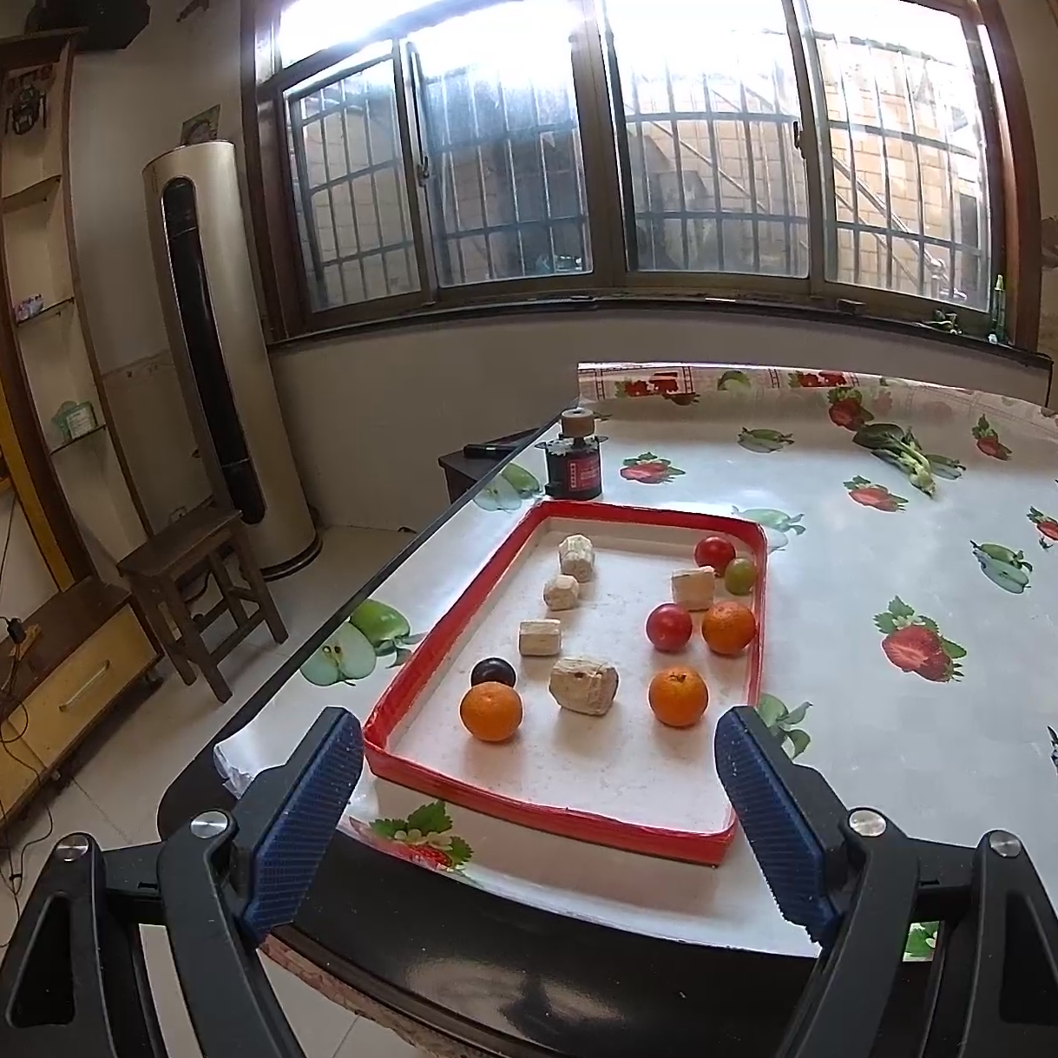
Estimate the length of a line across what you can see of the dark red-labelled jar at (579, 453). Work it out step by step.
True span ≈ 5.5 cm
Endpoints: (546, 453), (599, 453)
Span in the image = 599 − 546 = 53 px
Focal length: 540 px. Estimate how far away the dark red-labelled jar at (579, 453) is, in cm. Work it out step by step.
Depth = focal length × true span / span in the image = 540 × 5.5 / 53 = 56.0 cm
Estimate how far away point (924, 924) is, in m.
0.160
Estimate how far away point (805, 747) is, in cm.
27.2
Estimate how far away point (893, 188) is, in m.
1.051
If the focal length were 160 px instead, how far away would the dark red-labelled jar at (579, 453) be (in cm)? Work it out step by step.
Depth = focal length × true span / span in the image = 160 × 5.5 / 53 = 16.6 cm
